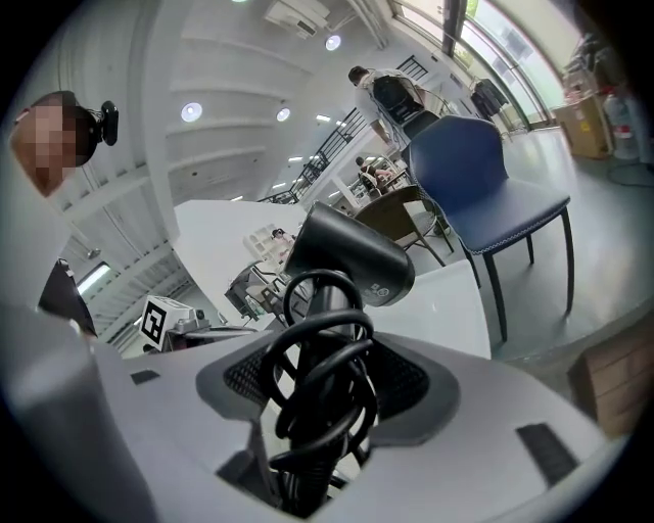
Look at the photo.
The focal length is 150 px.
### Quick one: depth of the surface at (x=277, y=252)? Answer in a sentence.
The camera sees the surface at (x=277, y=252) at a depth of 3848 mm.

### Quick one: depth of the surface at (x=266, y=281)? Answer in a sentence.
The camera sees the surface at (x=266, y=281) at a depth of 2438 mm.

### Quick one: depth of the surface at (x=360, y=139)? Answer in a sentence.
The camera sees the surface at (x=360, y=139) at a depth of 4460 mm.

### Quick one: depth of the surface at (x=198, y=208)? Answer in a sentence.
The camera sees the surface at (x=198, y=208) at a depth of 2859 mm.

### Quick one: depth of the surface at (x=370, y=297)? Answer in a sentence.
The camera sees the surface at (x=370, y=297) at a depth of 149 mm.

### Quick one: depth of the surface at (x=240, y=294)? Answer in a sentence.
The camera sees the surface at (x=240, y=294) at a depth of 2314 mm.

